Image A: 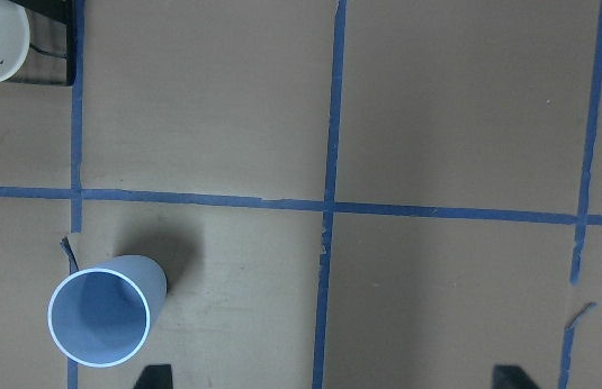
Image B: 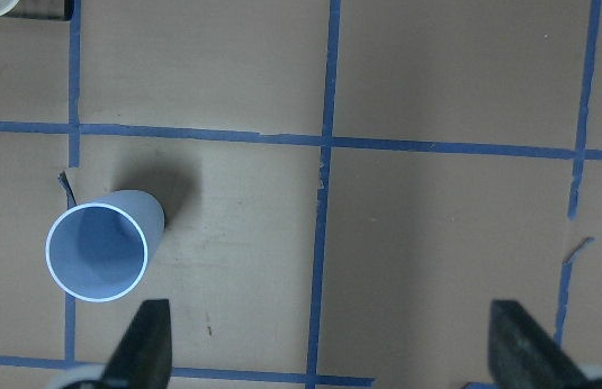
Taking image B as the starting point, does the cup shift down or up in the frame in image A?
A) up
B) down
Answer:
B
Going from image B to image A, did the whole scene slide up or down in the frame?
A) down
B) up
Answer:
A
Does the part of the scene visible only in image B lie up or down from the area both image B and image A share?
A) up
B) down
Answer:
B
